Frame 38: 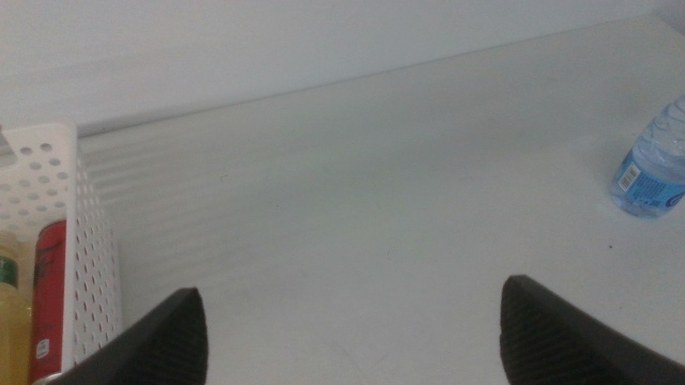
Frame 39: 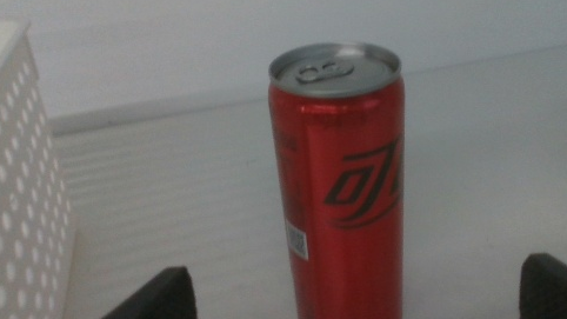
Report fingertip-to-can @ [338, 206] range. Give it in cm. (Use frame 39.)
9.3
